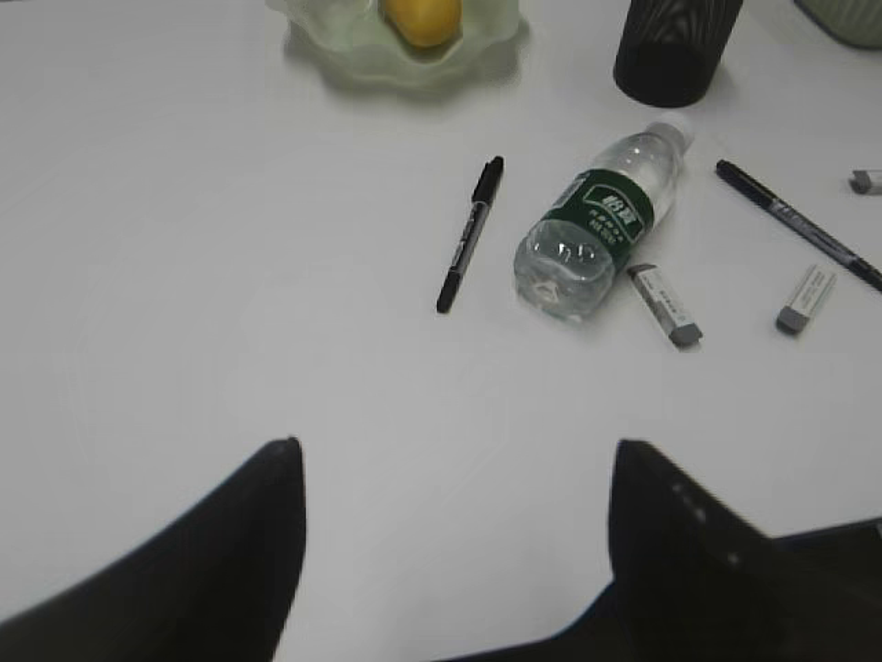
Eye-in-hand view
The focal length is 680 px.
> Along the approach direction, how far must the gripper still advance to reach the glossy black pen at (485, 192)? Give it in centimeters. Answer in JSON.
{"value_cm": 36.7}
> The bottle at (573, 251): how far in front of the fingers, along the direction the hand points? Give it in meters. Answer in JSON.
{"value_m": 0.276}
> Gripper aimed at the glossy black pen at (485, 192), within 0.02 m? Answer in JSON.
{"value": false}
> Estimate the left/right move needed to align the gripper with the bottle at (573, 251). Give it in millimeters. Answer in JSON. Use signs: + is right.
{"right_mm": 72}
